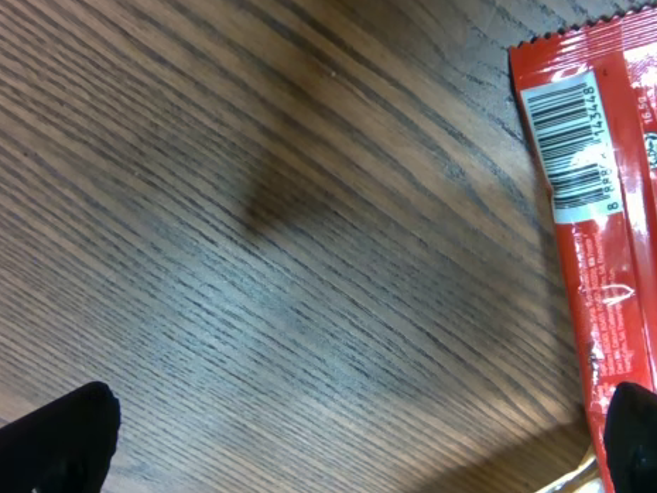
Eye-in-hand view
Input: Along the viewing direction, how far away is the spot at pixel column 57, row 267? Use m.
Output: 0.141 m
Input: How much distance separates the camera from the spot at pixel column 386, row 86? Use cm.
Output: 10.9 cm
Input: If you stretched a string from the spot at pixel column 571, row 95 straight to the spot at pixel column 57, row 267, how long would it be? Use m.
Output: 0.147 m
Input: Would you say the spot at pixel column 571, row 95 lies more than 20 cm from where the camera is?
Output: no
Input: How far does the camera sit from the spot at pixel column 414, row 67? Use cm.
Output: 10.6 cm
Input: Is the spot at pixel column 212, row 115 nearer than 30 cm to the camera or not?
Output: yes
